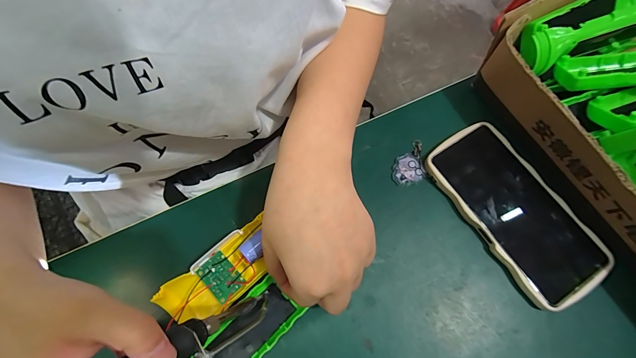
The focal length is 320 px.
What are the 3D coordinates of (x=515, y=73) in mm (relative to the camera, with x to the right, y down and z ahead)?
(172, -92, 279)

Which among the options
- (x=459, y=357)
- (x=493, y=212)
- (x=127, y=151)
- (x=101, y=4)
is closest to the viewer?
(x=101, y=4)

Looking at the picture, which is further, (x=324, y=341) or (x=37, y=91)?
(x=324, y=341)

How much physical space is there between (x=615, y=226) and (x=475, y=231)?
0.354 feet

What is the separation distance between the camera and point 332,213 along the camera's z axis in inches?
7.96

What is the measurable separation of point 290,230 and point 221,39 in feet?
0.374

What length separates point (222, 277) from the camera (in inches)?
10.12

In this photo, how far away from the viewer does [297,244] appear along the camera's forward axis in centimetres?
20.0

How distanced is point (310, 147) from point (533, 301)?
0.233 meters

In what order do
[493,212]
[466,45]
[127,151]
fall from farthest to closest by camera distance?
[466,45]
[493,212]
[127,151]

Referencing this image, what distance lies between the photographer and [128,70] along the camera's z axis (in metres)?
0.147

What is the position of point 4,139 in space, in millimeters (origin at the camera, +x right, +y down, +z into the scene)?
(-143, -18, 146)

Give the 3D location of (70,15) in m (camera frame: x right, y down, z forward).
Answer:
(-0.100, -0.066, 0.129)

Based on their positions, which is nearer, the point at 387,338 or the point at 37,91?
the point at 37,91

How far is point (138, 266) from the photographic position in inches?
10.89

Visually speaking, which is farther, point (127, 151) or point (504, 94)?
point (504, 94)

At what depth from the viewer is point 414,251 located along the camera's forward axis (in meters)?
0.288

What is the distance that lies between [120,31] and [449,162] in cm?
27.4

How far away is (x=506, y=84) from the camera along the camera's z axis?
11.65 inches

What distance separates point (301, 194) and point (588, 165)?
23.9 cm

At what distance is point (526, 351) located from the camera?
26.4 cm

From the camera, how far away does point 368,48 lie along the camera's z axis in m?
0.273

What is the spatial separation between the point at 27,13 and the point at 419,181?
28.9cm
